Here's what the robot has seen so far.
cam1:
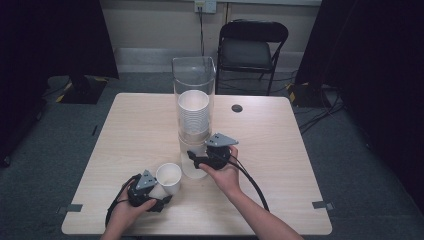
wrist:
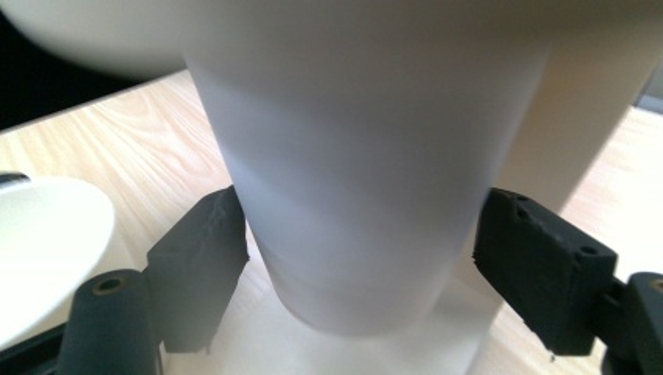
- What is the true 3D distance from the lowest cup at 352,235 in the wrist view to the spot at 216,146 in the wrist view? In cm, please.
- 27.2 centimetres
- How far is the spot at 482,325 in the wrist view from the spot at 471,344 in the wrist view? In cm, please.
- 1.4 centimetres
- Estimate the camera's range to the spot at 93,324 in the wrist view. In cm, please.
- 5.3 centimetres
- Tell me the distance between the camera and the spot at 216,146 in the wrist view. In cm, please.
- 31.6 centimetres
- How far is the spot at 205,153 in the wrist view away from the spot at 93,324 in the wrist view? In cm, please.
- 26.9 centimetres
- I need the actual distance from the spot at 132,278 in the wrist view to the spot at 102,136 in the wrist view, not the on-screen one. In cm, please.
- 33.3 centimetres
